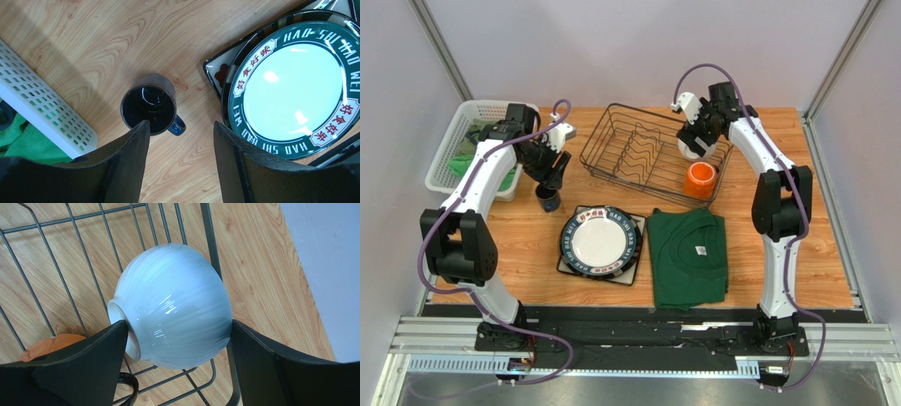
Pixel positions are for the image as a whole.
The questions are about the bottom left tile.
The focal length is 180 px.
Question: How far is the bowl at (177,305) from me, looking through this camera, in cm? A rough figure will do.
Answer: The camera is 12 cm from the bowl at (177,305).

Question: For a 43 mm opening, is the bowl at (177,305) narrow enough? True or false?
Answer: False

